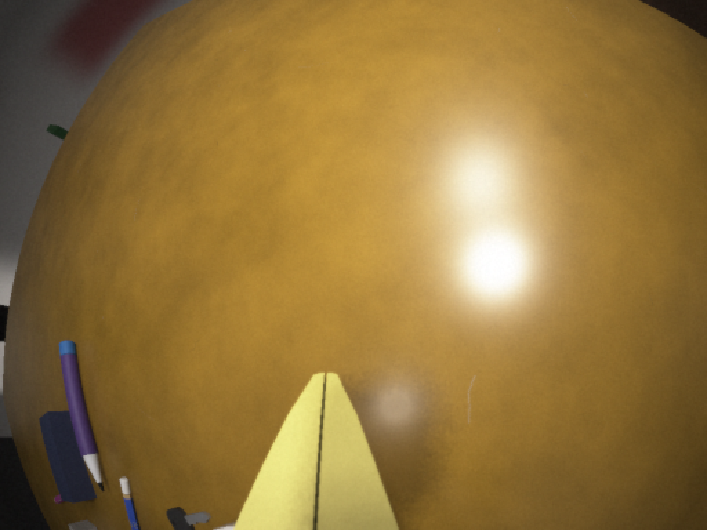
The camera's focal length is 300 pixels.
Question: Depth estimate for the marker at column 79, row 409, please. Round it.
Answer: Estimated at 6 in.

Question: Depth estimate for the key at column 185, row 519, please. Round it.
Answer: Estimated at 4 in.

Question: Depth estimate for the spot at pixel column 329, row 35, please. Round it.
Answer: Estimated at 7 in.

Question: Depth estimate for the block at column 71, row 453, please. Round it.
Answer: Estimated at 6 in.

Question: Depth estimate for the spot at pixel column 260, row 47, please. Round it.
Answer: Estimated at 7 in.

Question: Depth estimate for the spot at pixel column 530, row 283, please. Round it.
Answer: Estimated at 4 in.

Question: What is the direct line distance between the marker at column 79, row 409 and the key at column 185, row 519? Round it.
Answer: My estimate is 5 in.

